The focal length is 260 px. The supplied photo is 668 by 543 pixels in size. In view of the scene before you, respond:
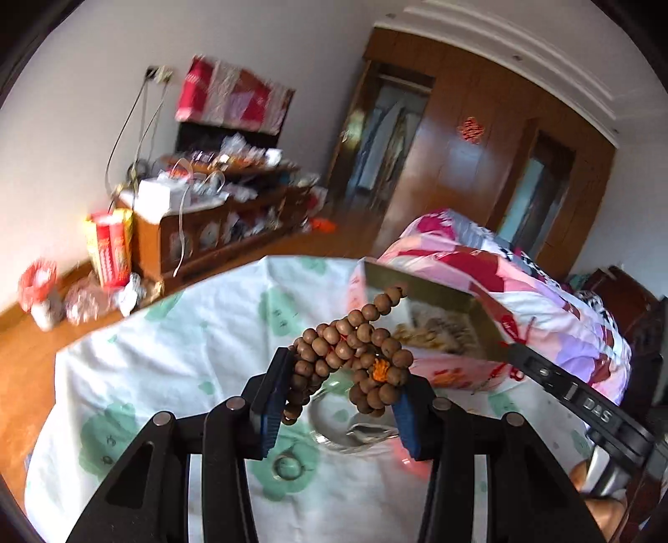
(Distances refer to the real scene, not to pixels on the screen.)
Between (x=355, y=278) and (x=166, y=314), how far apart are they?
21.0 cm

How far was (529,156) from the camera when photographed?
6.134 feet

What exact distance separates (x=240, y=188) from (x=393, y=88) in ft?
11.02

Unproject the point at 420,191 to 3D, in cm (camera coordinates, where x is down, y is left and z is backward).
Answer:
(-114.0, -99.3, -280.1)

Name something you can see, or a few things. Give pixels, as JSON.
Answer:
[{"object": "clear glass dish", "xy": [334, 418]}, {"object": "ring", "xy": [288, 466]}]

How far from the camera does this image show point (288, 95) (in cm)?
143.2

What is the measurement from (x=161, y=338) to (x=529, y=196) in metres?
4.18

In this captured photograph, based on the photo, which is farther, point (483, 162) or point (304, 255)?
point (483, 162)

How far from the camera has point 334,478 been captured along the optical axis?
0.14 meters

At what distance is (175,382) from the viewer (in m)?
0.15

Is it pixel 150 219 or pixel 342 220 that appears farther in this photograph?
pixel 342 220

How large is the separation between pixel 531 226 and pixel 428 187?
1624 mm

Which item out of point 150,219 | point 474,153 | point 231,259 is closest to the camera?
point 150,219

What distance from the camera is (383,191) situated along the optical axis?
12.793 ft

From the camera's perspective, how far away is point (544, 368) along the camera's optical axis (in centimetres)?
12.9

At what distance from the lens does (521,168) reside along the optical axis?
202.4 centimetres

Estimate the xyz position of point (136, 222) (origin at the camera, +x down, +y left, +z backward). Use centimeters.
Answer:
(-29.0, 88.2, -85.1)

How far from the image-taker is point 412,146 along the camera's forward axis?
8.584 ft
